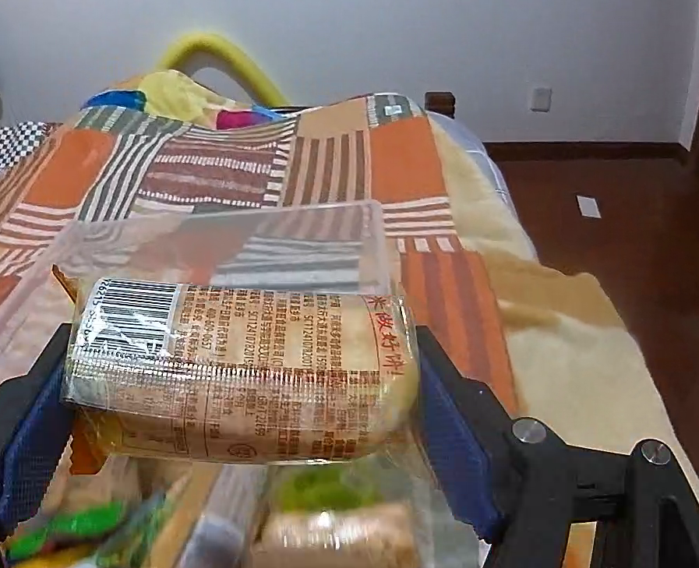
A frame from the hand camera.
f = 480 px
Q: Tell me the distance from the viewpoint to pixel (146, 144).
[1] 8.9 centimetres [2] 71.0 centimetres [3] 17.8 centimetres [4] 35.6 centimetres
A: [2] 71.0 centimetres
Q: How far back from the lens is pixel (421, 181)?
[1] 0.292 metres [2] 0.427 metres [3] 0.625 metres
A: [3] 0.625 metres
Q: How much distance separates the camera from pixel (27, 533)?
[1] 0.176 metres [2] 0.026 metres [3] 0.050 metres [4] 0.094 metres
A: [1] 0.176 metres
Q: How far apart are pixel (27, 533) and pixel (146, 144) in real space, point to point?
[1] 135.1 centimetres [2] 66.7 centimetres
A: [2] 66.7 centimetres
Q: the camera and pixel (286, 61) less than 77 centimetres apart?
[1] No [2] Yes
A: [1] No
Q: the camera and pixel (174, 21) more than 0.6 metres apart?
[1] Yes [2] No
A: [1] Yes
